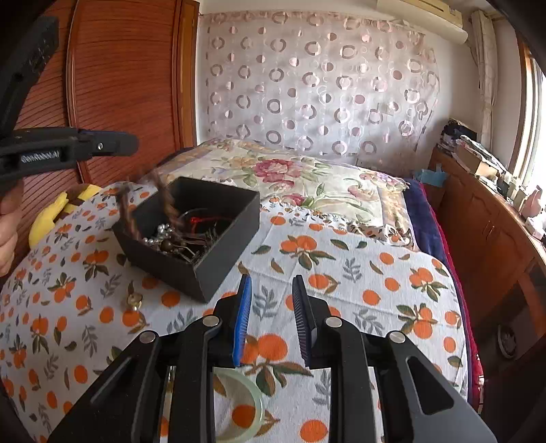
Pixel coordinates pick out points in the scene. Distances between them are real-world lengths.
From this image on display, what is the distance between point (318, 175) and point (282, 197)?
32.4cm

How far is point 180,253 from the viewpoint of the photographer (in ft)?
0.748

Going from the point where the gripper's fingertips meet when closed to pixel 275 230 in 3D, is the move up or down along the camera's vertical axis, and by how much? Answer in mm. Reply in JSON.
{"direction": "up", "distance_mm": 35}

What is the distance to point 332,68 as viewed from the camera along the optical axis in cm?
138.7

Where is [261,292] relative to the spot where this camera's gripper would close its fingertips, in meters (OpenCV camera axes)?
(-0.011, 0.026, 0.073)

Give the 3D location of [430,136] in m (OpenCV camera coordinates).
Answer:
(1.500, -0.881, 1.420)

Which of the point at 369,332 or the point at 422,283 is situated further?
the point at 422,283

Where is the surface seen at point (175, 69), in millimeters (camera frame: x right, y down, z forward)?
(-582, -973, 898)

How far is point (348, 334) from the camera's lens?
6.9 centimetres

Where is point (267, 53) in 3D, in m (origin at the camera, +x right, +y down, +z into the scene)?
(-0.041, -1.634, 1.435)

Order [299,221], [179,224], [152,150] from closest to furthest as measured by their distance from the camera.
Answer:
[179,224], [299,221], [152,150]

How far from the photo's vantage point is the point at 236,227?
0.203 metres

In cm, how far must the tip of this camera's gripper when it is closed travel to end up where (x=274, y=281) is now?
8.6

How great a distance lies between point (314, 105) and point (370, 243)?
1.831 metres

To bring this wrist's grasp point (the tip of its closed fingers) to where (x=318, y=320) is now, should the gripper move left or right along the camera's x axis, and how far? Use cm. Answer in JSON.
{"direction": "right", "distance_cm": 1.9}

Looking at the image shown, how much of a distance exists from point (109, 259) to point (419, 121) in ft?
7.228

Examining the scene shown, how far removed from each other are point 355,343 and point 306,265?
0.169 m

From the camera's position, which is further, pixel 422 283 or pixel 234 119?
pixel 234 119

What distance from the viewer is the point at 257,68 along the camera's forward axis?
1550mm

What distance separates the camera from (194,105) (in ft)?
6.221

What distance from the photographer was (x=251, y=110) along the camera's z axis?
1.836 m

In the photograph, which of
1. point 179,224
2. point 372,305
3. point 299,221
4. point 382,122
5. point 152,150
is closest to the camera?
point 372,305

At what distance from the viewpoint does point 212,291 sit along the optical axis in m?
0.188

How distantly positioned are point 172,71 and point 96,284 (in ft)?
4.225

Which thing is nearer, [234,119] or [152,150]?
[152,150]

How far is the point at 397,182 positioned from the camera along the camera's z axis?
1.094m

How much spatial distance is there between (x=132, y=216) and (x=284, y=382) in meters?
0.231
